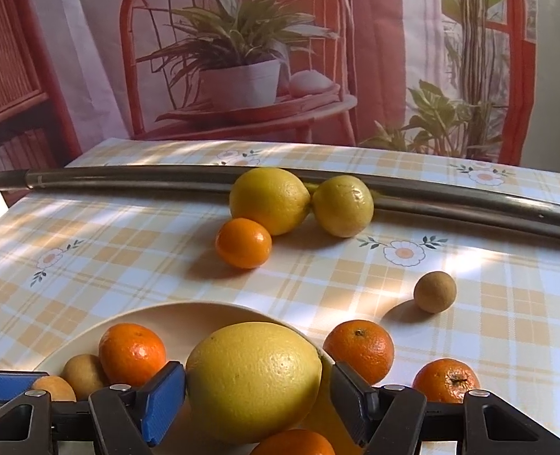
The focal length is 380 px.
sensor-to-large yellow citrus @ (254, 380) distance: 11.6 centimeters
viewer distance to the metal tube @ (512, 208): 27.2 centimeters
depth order the point at (500, 276) vs the point at (376, 0) - farther: the point at (376, 0)
the point at (327, 265) depth estimate: 27.9 centimeters
spatial distance the point at (500, 276) to the metal tube @ (512, 208): 6.3 centimeters
the point at (290, 106) z-depth: 70.4 centimeters
